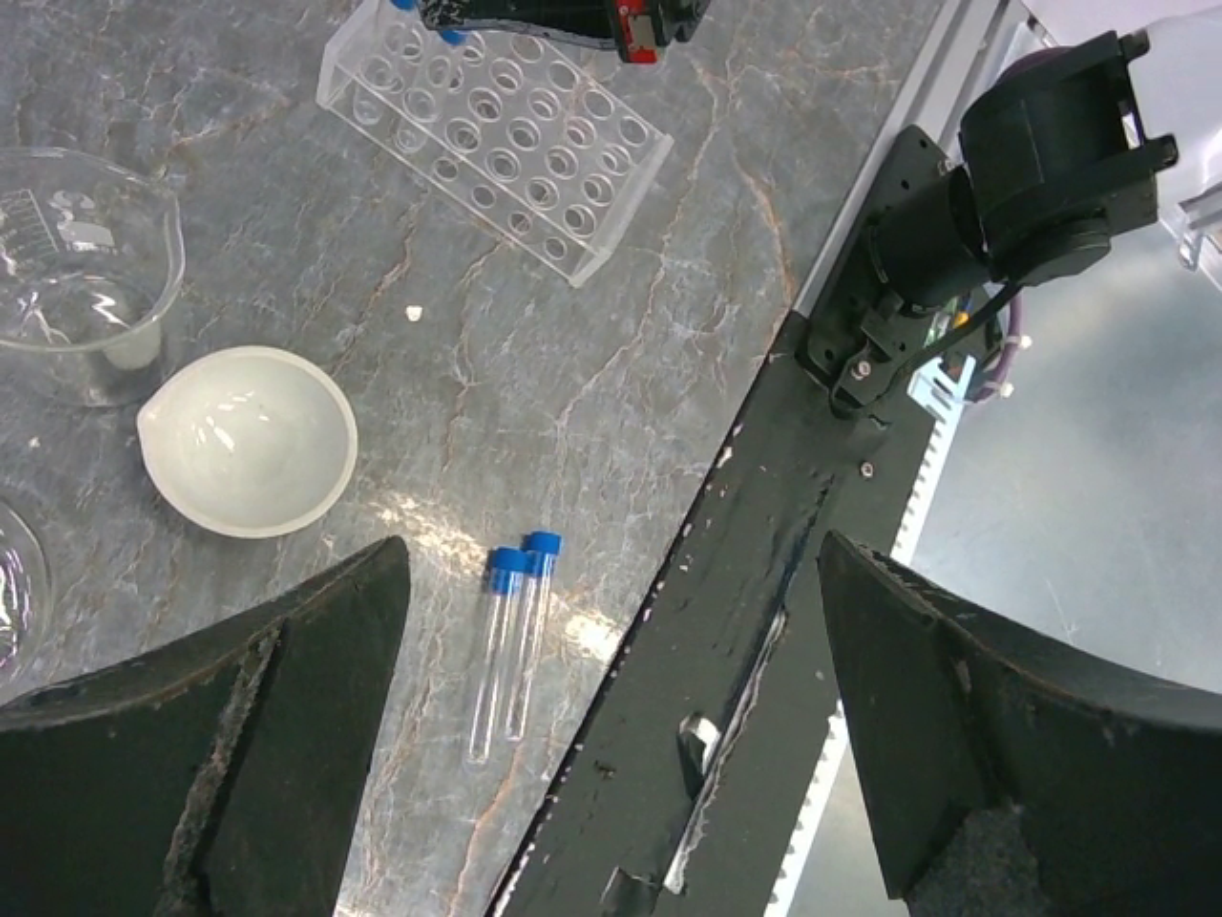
Q1. Let me know whether the white round dish exceeds 4 inches in width.
A1. no

